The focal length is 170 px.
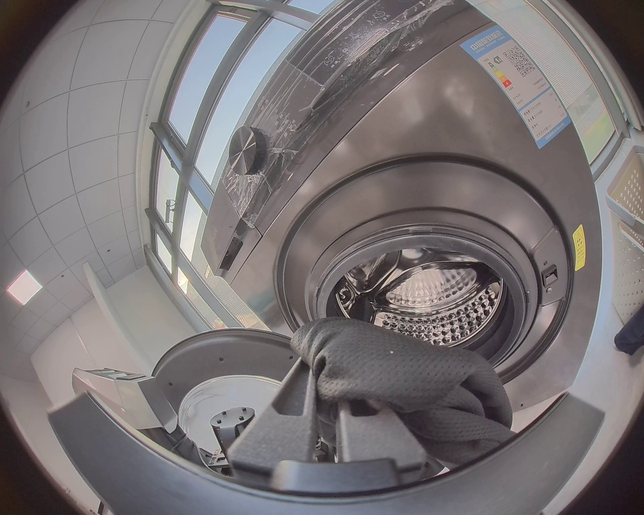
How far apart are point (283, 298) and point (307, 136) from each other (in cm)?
25.7

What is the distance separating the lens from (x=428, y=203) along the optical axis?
5.79 inches

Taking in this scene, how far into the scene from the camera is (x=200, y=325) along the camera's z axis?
2.967 metres

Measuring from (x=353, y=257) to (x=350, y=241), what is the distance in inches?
0.75

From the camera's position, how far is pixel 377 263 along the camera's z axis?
20.60 inches

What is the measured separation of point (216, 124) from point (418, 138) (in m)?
1.630

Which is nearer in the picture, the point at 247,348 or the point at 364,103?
the point at 364,103

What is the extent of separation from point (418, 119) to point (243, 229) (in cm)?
25.6

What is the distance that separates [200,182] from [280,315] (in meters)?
1.647

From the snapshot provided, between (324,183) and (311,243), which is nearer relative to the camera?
(324,183)

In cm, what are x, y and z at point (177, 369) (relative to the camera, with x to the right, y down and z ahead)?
(-27.0, 21.2, 22.8)

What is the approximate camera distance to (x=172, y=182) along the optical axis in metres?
1.480

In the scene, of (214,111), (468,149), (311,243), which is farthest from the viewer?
(214,111)

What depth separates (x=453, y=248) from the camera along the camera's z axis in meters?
0.148

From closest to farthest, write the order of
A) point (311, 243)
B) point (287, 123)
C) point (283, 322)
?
1. point (287, 123)
2. point (311, 243)
3. point (283, 322)

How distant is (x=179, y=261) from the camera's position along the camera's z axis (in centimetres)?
231.3

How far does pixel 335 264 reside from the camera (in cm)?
22.0

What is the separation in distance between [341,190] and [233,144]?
0.147m

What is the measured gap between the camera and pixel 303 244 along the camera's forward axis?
9.16 inches

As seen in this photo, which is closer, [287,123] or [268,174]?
[287,123]

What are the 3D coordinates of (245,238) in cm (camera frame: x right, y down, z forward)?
(-12.2, -2.9, 26.2)

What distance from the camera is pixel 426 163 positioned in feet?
0.419

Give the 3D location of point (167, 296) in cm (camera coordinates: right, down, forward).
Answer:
(-319.4, 83.3, 280.8)
